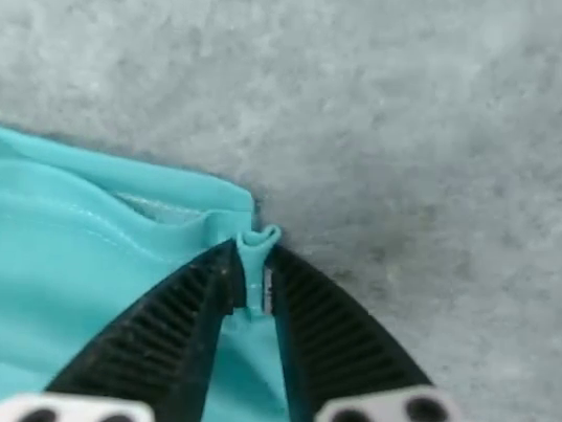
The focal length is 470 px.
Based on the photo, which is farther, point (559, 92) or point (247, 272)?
point (247, 272)

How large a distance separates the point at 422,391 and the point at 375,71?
0.064 metres

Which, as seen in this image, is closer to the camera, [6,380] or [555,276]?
[555,276]

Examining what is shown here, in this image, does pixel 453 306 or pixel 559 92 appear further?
pixel 453 306

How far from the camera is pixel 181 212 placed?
0.393ft

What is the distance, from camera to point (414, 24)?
0.098m

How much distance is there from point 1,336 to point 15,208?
4.4cm

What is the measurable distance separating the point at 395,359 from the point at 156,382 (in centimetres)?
4.4

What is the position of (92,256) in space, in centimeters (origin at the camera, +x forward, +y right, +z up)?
(12.7, -5.0, -1.2)

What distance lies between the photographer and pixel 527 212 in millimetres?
118

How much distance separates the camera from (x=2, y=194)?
119mm

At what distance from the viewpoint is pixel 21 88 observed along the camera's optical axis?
10.7cm

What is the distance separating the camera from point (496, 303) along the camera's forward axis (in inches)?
5.18

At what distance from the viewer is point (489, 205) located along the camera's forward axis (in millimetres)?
118

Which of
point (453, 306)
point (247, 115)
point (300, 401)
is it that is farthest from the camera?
point (453, 306)

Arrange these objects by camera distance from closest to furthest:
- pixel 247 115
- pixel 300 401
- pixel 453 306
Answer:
pixel 300 401, pixel 247 115, pixel 453 306

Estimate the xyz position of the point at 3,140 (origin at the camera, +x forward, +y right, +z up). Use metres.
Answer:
(0.112, -0.065, 0.017)

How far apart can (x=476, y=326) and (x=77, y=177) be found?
0.372 feet

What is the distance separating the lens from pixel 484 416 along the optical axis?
0.152 m

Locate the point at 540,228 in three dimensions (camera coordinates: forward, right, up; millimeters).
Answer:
(120, 65, -4)

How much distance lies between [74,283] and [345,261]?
0.243ft

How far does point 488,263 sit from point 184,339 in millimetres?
80

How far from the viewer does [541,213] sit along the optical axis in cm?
11.8
